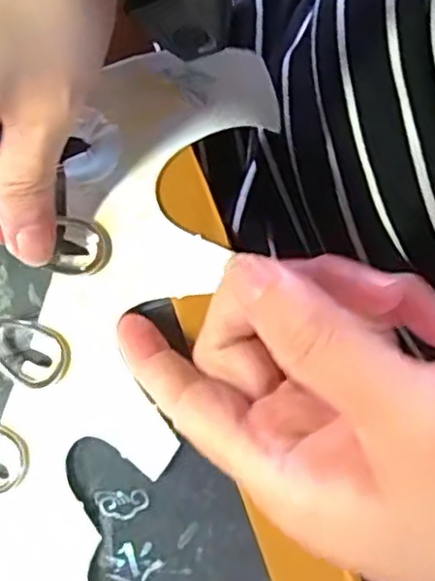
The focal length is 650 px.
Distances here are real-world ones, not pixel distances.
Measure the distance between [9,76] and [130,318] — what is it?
93 mm

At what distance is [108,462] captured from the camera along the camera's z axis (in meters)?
0.218

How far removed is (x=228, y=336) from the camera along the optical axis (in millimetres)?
200

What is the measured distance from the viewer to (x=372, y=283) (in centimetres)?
19.3

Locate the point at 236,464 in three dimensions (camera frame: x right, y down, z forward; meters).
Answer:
(0.004, 0.042, 0.178)

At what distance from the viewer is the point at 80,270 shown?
220mm

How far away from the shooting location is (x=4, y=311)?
8.80 inches

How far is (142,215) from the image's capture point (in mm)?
231

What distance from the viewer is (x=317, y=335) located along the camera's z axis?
15.9 cm

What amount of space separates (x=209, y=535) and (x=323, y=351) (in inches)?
3.60

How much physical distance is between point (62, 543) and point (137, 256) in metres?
0.093

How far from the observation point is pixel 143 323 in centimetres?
21.9

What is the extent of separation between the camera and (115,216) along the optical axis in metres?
0.229

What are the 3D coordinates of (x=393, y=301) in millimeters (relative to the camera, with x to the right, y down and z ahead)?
(47, 1, 191)

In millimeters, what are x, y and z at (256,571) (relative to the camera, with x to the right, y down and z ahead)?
(10, 84, 222)

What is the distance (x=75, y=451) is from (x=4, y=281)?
2.41 inches
